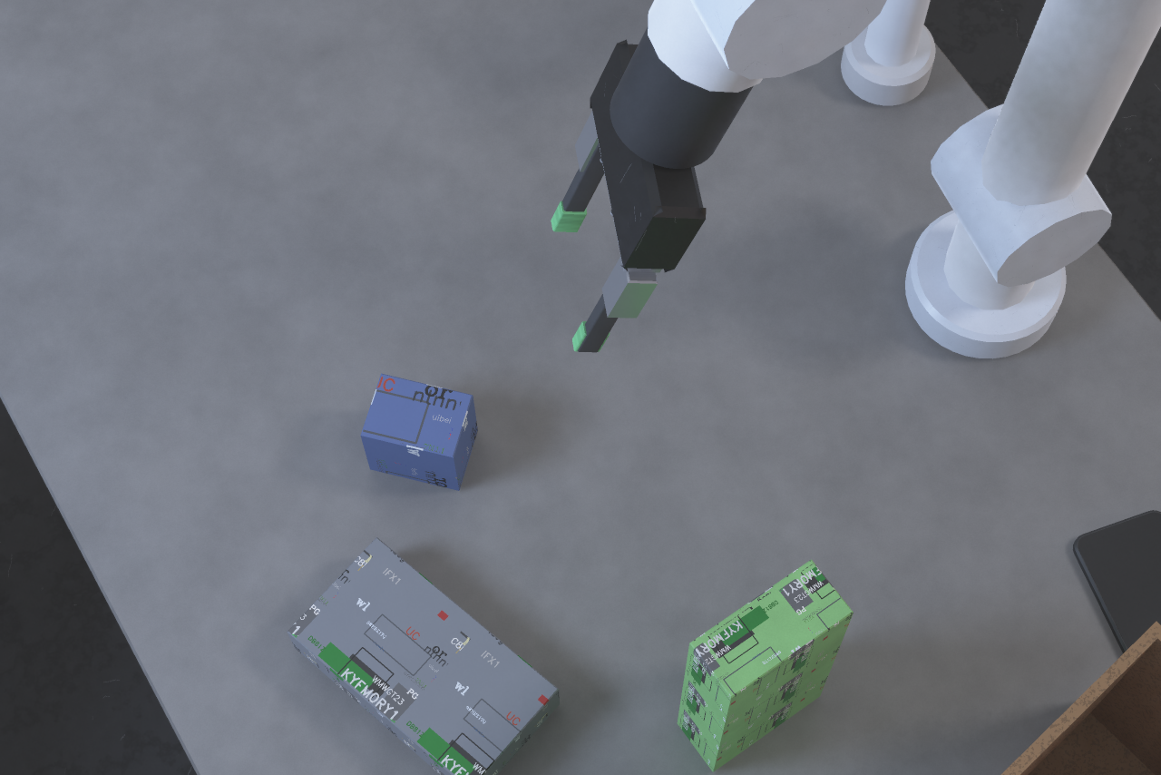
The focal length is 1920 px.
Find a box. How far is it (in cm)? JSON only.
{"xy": [420, 432], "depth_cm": 129.3}
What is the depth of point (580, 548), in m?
1.32
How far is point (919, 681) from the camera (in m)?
1.28
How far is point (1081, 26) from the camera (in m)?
1.07
